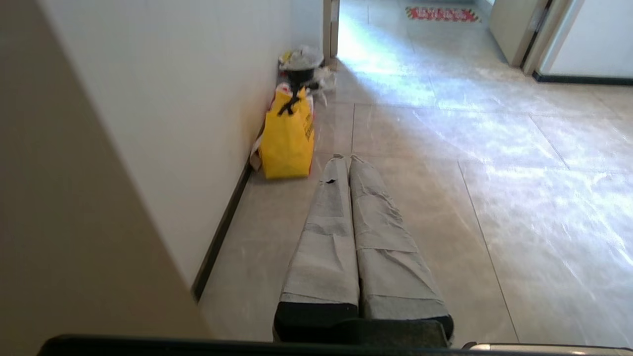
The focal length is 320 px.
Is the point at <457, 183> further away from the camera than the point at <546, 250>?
Yes

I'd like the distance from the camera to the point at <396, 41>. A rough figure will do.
Its depth is about 89 in.

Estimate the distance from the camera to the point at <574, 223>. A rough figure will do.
Its depth is about 39 in.

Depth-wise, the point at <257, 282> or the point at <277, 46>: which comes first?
Looks like the point at <257, 282>.

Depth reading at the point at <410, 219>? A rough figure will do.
40 in, roughly.

